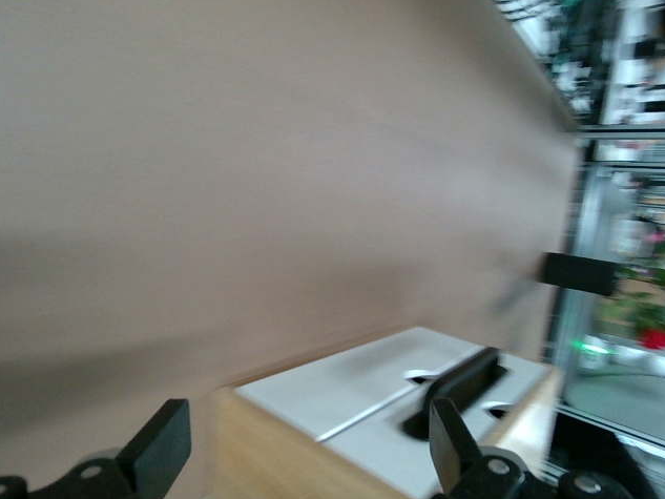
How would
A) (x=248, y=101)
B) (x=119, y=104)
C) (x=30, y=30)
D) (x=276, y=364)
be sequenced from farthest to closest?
(x=276, y=364), (x=248, y=101), (x=119, y=104), (x=30, y=30)

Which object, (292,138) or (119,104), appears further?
(292,138)

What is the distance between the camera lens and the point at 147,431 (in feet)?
0.408

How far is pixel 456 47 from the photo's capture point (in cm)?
58.3

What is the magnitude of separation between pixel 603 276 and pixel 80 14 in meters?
1.315

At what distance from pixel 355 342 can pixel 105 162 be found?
358mm

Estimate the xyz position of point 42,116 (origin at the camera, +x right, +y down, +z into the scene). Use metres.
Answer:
(-0.159, -0.073, 0.223)

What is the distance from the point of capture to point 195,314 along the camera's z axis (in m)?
0.321

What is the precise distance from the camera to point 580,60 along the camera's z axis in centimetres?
108.6

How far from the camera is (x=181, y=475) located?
0.336 metres

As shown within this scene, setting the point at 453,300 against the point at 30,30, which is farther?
the point at 453,300

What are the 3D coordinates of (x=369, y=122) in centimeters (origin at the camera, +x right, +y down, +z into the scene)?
(4.1, -14.2, 45.6)

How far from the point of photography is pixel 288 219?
1.256 feet

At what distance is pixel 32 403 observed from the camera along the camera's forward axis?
0.797 ft

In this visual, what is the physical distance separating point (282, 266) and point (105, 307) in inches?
6.27

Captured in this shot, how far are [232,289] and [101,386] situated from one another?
0.386 ft

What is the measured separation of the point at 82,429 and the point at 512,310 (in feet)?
3.427

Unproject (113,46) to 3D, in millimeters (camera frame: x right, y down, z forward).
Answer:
(-131, -122, 245)

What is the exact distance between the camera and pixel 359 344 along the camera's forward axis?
52.7 cm

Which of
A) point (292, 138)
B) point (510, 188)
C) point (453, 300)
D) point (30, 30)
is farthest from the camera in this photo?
point (510, 188)

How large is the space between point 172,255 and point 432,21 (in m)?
0.444

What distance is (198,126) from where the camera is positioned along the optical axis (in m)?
0.296

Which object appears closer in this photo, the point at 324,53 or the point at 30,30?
the point at 30,30
